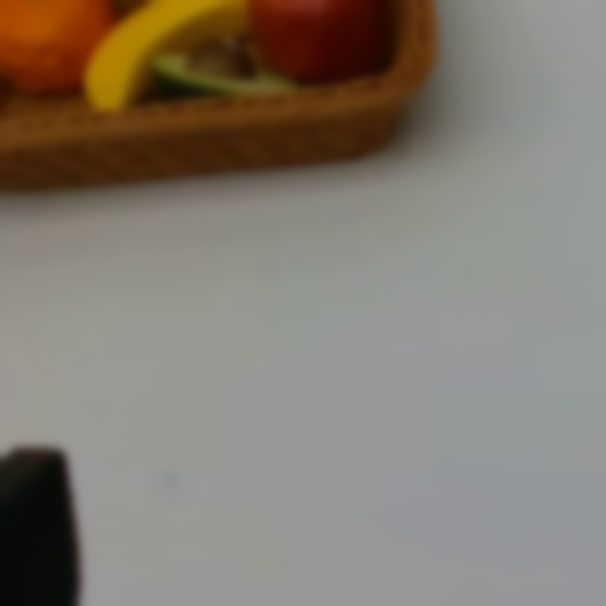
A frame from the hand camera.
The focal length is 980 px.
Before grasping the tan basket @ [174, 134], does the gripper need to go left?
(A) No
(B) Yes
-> B
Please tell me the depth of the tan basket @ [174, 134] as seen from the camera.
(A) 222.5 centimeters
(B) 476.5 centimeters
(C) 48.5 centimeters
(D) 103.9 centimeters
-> C
